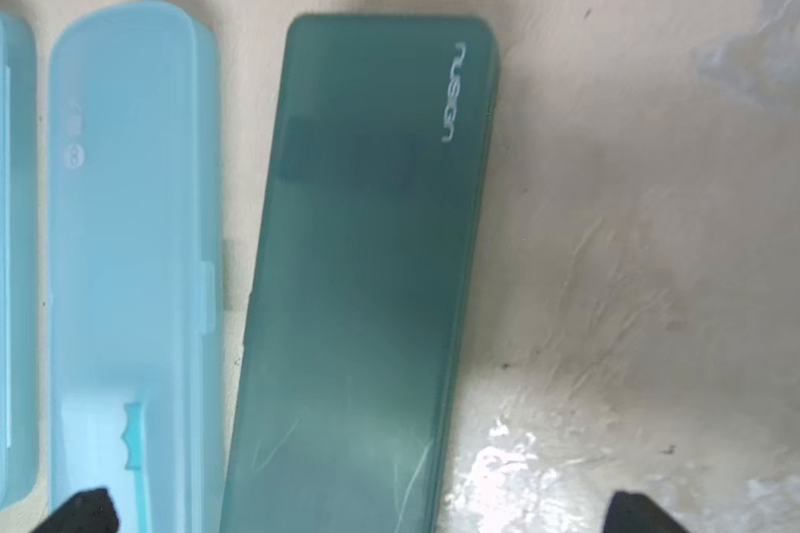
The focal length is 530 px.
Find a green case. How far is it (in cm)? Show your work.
Position in the image: (390, 85)
Edges: (245, 335), (456, 365)
Size in pixels = √((456 - 245)² + (365 - 335)²) = 213 px
Physical size ≈ 7.1 cm
Distance from the camera = focal length · physical size / size in pixels = 530 · 7.1 / 213 = 17.7 cm
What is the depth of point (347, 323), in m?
0.171
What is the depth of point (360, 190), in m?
0.171
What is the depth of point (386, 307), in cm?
16.7
